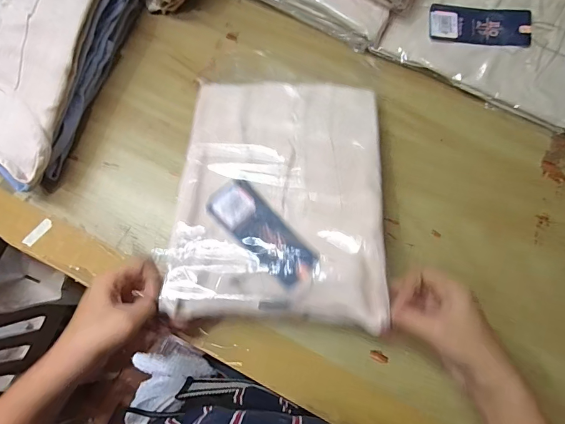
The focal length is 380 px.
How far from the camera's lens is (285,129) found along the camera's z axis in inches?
16.47

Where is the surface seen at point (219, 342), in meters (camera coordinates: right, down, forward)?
(-0.064, 0.132, 0.382)

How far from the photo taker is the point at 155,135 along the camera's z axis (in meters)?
0.45

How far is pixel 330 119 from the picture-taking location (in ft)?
1.38

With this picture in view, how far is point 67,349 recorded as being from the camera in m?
0.28

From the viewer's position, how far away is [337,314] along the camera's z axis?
1.124ft

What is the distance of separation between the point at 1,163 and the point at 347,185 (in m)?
0.35

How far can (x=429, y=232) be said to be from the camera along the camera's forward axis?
0.41 metres

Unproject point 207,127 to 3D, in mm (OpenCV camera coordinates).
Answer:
(-82, -92, 415)

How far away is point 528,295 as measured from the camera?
388 millimetres

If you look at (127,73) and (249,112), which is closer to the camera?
(249,112)

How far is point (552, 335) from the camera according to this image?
375 mm

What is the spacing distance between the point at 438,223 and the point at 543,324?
0.14m

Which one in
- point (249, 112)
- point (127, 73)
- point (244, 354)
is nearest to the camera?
point (244, 354)

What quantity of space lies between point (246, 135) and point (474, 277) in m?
0.28

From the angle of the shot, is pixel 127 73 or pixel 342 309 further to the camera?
pixel 127 73

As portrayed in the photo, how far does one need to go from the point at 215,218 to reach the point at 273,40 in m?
0.26

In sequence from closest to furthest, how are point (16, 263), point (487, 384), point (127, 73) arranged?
point (487, 384) < point (127, 73) < point (16, 263)

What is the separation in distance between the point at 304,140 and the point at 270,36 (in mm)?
172

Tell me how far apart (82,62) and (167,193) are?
17.7cm

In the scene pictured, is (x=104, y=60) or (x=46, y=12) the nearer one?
(x=46, y=12)

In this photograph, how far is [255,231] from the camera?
1.235 feet

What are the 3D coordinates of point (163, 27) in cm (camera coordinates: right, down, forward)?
(-15.6, -24.2, 49.5)
